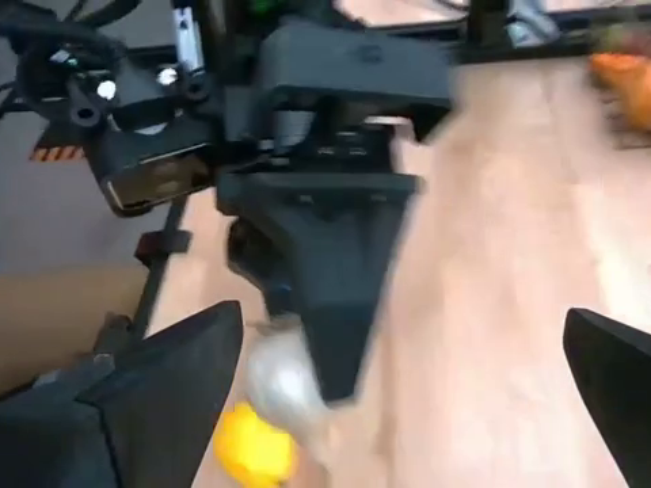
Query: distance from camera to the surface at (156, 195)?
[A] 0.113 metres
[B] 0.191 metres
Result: B
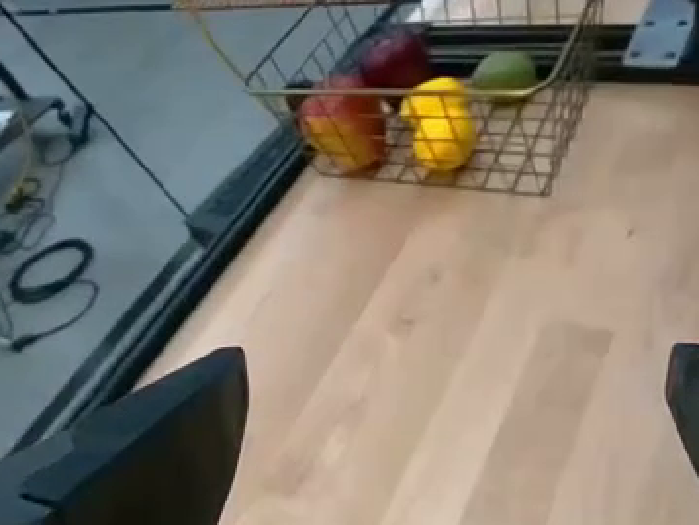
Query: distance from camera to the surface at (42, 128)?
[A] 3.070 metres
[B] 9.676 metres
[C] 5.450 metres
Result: A
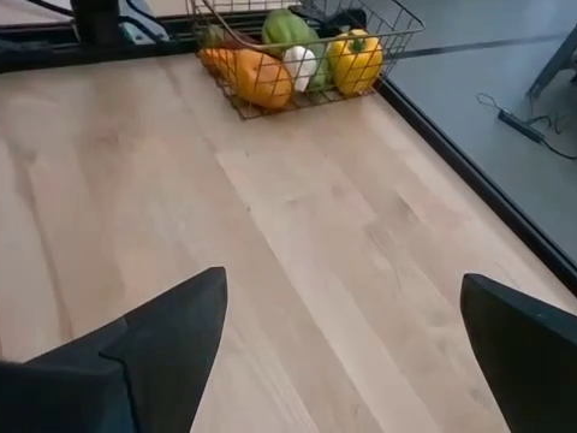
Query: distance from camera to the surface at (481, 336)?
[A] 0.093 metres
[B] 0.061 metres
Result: A
